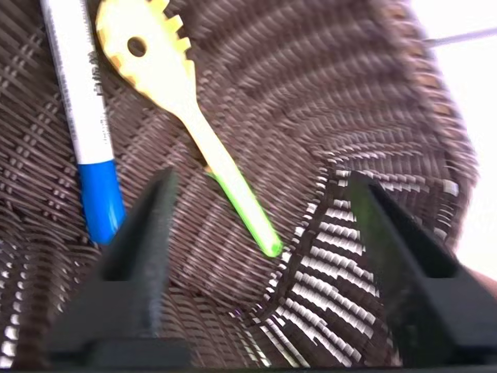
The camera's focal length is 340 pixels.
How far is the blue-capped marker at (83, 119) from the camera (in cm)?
14.8
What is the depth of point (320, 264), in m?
0.24
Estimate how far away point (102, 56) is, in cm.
16.9
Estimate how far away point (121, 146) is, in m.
0.18
